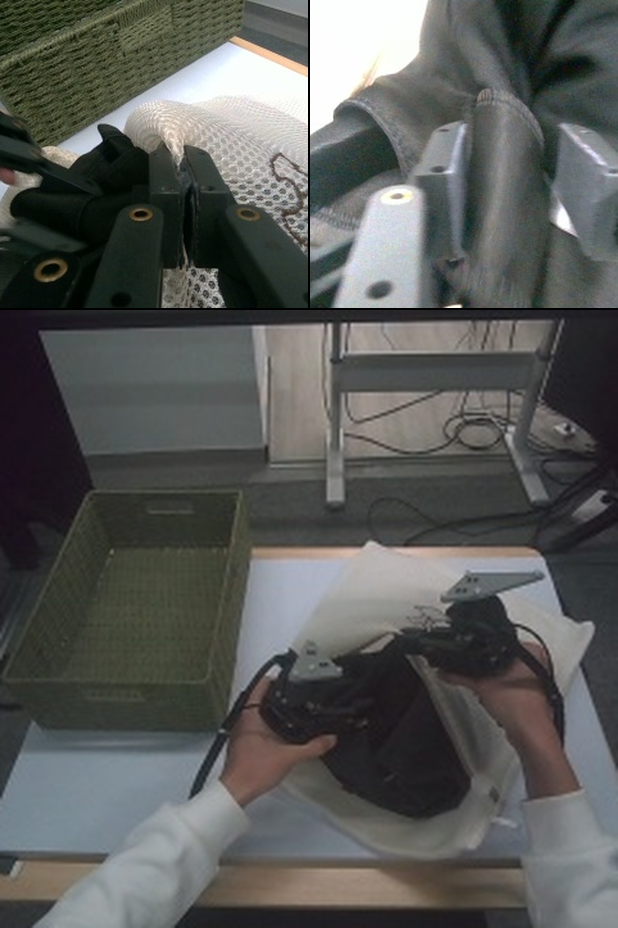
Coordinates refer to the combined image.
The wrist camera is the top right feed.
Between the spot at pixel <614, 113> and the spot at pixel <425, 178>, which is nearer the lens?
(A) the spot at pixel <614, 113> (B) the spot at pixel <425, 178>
B
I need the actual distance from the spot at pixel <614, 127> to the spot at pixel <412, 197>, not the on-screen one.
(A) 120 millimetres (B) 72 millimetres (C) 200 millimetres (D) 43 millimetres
A
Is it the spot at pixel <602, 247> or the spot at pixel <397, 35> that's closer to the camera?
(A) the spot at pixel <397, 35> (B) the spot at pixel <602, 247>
B
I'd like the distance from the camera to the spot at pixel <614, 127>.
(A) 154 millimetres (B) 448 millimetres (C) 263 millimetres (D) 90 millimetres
A
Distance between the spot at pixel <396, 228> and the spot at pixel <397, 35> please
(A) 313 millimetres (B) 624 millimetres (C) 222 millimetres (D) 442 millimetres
A
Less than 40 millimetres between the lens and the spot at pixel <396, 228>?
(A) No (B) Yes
A
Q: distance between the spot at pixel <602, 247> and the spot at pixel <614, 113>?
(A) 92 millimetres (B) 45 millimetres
A
